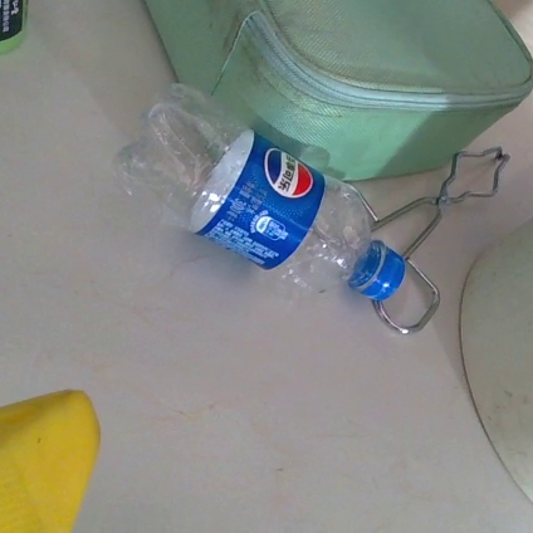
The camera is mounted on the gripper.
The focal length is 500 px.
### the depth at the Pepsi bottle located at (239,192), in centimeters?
21.5

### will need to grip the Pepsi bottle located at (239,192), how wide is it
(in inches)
2.1

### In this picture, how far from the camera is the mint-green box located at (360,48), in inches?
9.7

